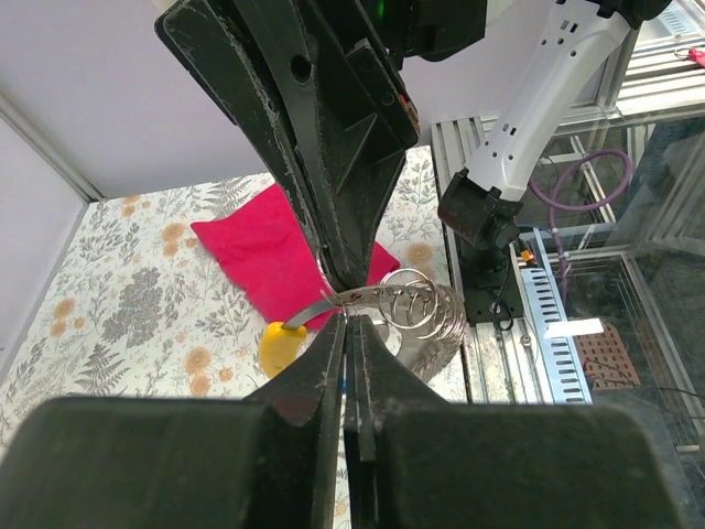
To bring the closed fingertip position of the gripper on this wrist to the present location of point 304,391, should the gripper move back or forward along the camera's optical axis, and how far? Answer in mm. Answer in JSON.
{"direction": "back", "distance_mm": 69}

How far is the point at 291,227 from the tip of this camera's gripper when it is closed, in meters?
0.550

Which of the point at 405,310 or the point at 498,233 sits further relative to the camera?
the point at 498,233

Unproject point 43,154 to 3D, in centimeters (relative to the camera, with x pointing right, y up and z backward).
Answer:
(-60.4, 22.4, -82.0)

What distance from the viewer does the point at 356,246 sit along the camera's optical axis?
6.23 inches

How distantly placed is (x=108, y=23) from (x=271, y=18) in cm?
67.5

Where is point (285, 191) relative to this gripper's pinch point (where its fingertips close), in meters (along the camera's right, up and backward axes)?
(-0.022, 0.048, -0.008)

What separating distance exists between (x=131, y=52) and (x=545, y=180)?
0.697 m

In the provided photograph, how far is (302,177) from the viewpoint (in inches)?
6.12

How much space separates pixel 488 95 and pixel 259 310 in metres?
0.541

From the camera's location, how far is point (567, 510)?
29mm

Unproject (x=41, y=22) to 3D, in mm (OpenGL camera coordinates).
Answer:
(-477, 377, -645)

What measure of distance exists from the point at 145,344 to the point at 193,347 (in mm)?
85

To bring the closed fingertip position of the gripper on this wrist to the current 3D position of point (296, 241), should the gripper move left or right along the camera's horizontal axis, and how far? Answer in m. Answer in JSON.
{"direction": "left", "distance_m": 0.086}

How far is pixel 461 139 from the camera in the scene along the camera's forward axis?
29.73 inches

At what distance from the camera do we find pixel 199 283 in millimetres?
694

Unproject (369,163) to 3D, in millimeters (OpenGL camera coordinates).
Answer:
(7, 48, -193)

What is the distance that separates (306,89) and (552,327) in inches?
18.96

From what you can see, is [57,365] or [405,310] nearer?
[405,310]

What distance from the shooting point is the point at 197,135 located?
31.93 inches

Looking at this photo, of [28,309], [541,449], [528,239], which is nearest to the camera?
[541,449]

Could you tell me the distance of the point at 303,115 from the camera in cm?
15.2

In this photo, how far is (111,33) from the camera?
0.660 metres

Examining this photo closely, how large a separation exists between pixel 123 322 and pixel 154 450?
2.447ft

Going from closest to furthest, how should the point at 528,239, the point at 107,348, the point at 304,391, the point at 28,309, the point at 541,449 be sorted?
1. the point at 541,449
2. the point at 304,391
3. the point at 528,239
4. the point at 107,348
5. the point at 28,309

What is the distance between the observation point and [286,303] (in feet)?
1.983
